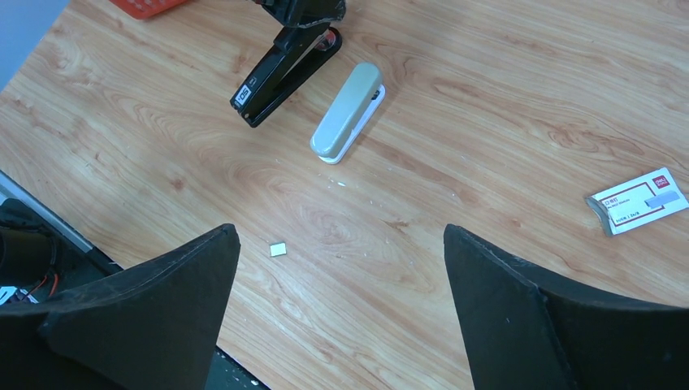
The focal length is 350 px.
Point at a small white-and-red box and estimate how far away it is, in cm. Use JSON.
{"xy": [638, 201], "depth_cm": 30.5}
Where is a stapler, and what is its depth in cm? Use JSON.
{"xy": [348, 114], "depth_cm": 34.2}
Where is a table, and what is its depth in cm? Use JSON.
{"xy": [341, 236], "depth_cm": 36.1}
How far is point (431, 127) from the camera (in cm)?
36.9
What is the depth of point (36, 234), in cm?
40.3
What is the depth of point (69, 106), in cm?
47.6
